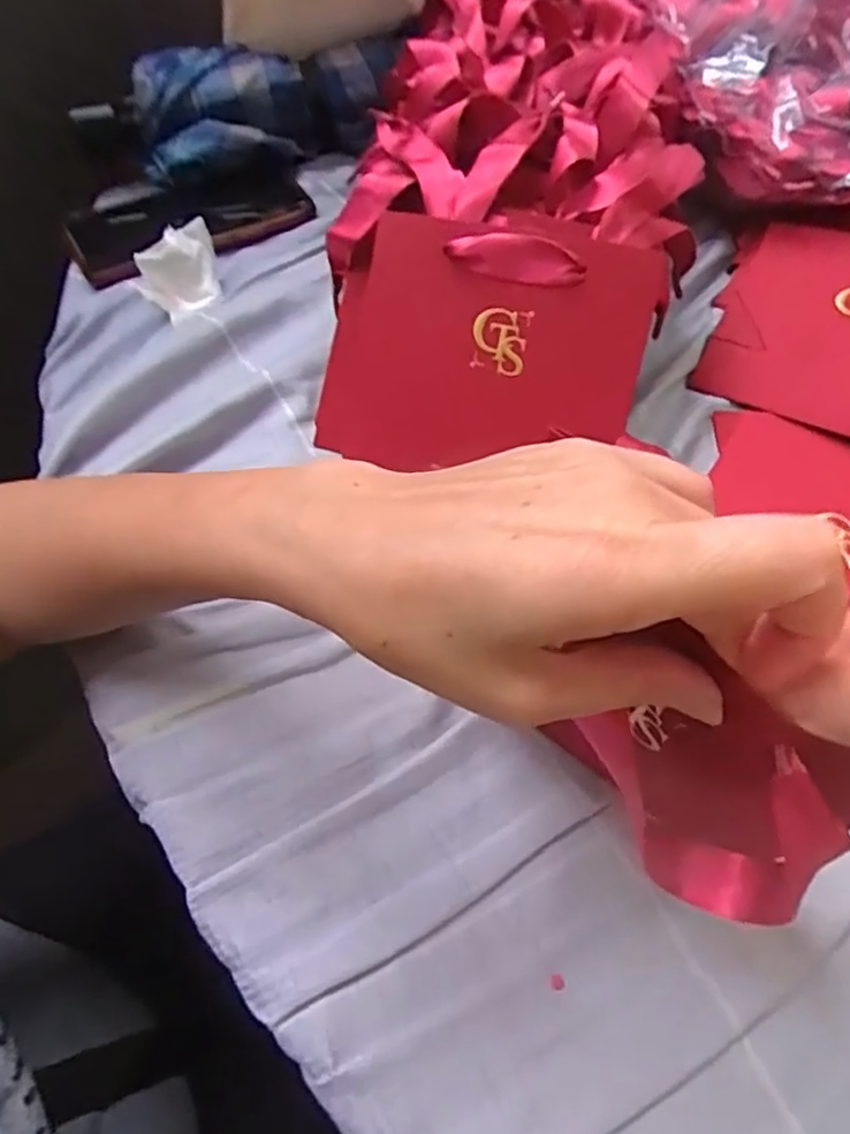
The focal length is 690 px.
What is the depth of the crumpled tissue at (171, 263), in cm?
42.6
